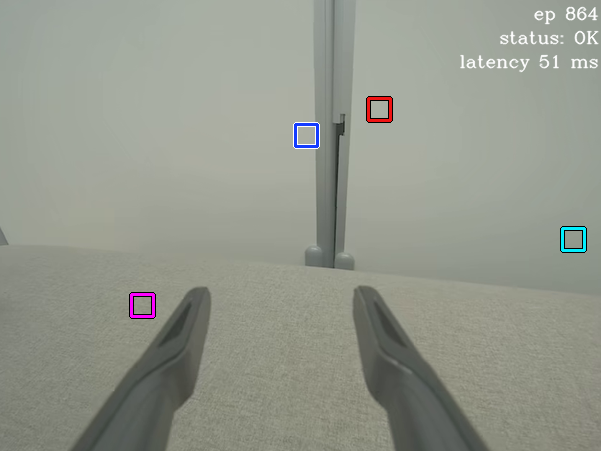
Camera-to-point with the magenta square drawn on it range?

35.7cm

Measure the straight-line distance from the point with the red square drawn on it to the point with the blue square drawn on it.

13.6cm

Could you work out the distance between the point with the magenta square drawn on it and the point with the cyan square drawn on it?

67.5cm

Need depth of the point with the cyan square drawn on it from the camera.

61.7cm

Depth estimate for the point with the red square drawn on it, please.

61.5cm

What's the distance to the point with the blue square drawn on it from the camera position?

67.6cm

